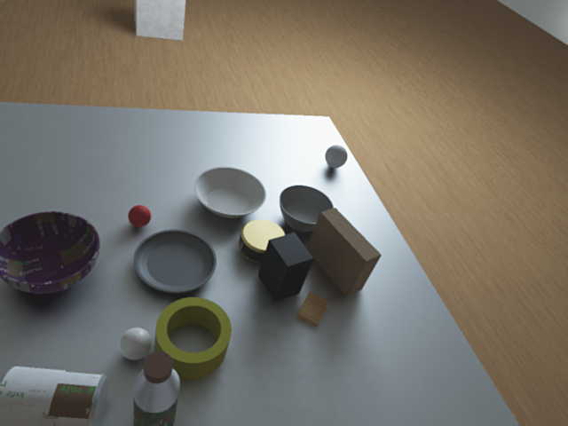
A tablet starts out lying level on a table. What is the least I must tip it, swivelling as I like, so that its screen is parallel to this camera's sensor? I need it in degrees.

49

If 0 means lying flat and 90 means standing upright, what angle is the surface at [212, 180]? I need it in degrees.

50

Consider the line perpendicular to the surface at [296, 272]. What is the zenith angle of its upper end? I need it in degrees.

90

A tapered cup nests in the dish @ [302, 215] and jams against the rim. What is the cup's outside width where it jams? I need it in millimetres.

111

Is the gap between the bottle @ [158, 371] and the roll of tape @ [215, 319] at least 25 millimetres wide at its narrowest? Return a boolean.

true

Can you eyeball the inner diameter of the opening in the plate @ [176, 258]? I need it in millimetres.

129

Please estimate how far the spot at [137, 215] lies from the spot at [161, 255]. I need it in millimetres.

84

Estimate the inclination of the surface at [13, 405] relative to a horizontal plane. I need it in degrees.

30

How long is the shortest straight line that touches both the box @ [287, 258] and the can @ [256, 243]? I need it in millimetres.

16

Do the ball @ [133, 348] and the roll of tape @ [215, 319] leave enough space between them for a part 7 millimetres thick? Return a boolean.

false

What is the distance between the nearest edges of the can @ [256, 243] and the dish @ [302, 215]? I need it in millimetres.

27

